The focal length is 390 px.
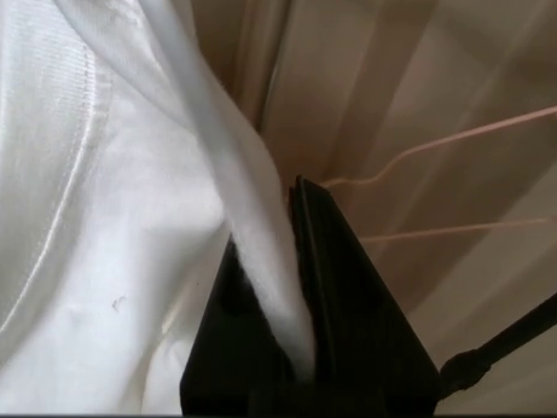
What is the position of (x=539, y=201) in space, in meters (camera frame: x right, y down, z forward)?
(0.331, -0.010, 0.512)

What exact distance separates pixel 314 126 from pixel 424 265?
30.3cm

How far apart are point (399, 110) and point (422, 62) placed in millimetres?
70

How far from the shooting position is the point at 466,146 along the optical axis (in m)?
0.545

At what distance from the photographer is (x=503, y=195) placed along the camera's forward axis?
0.540 meters

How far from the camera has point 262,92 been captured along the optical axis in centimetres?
62.9

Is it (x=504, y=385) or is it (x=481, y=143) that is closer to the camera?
(x=481, y=143)

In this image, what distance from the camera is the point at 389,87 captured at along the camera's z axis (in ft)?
1.751

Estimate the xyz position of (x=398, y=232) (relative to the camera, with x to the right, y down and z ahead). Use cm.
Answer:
(21.0, 4.1, 70.3)

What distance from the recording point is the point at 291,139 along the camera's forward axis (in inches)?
26.53

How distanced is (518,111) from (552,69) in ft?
0.187

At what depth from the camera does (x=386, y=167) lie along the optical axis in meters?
0.609

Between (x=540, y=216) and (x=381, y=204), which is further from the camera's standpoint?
(x=381, y=204)

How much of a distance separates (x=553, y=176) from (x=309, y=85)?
34.2 centimetres

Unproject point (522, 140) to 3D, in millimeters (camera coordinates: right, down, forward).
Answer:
(301, -84, 496)

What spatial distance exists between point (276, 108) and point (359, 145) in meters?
0.146

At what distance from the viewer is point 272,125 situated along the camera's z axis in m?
0.654

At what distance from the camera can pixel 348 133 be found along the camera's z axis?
62.4 cm

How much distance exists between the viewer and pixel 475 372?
1.370 feet

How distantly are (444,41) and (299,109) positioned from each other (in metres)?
0.232

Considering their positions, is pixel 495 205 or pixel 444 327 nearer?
pixel 495 205
